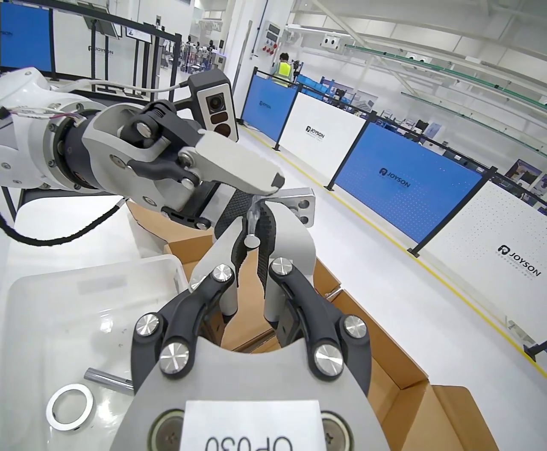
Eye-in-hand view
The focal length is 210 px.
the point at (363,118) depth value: 8 ft
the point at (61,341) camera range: 1 ft
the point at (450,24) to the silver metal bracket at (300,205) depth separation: 9 ft
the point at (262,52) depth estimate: 14 ft
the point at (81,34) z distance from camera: 8 ft
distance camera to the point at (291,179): 9 ft
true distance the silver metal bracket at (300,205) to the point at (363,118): 9 ft
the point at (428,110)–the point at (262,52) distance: 14 ft
